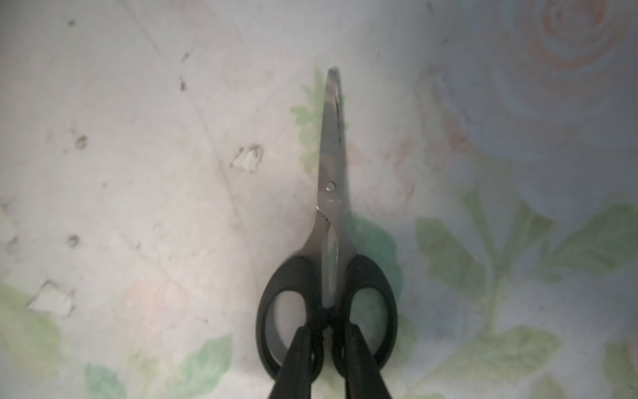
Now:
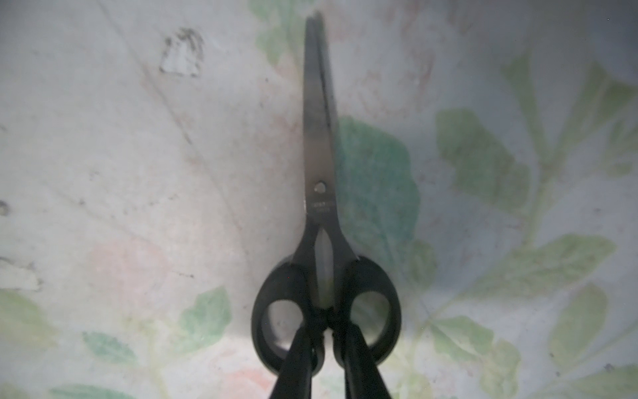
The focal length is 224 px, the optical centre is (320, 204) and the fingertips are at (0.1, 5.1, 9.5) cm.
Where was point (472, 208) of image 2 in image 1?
[444, 293]
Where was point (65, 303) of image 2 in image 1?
[85, 332]
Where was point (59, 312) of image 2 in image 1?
[76, 340]
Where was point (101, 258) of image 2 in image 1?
[135, 294]
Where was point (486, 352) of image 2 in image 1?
out of view
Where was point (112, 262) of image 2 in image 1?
[142, 299]
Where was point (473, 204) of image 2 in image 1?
[444, 290]
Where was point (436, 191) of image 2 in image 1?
[416, 275]
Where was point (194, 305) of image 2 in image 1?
[200, 350]
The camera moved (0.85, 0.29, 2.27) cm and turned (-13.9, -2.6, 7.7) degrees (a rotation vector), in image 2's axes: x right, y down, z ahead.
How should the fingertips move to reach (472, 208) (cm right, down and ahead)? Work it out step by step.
In image 1: (444, 293)
Lens distortion: small
Without the rotation = (444, 293) rotated by (13.9, 2.6, -7.7) degrees = (457, 219)
Parallax in x = 457 − 472 = -15 px
Pixels from centre = 457 − 320 = 137 px
Depth = (focal length × move right − pixels from centre × move ahead) / parallax = (224 × 0.85 − 137 × 2.27) / (-15) = (190.4 − 310.99) / (-15) = -120.59 / (-15) = 8.0 cm
Right of the camera = (x − centre x) × depth / focal length = (472 − 320) × 8.0 / 224 = 5.4 cm
Down from the camera = (y − centre y) × depth / focal length = (208 − 204) × 8.0 / 224 = 0.1 cm
Offset = (right, down, depth) − fingertips = (5.4, 0.1, 8.0) − (0.1, 5.1, 9.5) = (5.3, -5.0, -1.5) cm
If I closed now, would that point be between the fingertips? no
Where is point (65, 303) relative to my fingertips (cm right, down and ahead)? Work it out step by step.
In image 1: (85, 332)
Lens distortion: small
Without the rotation = (85, 332) rotated by (13.9, 2.6, -7.7) degrees = (142, 288)
Parallax in x = 142 − 65 = 77 px
Pixels from centre = 142 − 320 = -178 px
Depth = (focal length × move right − pixels from centre × move ahead) / parallax = (224 × 0.85 − (-178) × 2.27) / 77 = (190.4 − (-404.06)) / 77 = 594.46 / 77 = 7.7 cm
Right of the camera ≈ -8.8 cm
Down from the camera ≈ 3.2 cm
Offset = (right, down, depth) − fingertips = (-8.8, 3.2, 7.7) − (0.1, 5.1, 9.5) = (-8.9, -1.9, -1.8) cm
If I closed now, would that point be between the fingertips? no
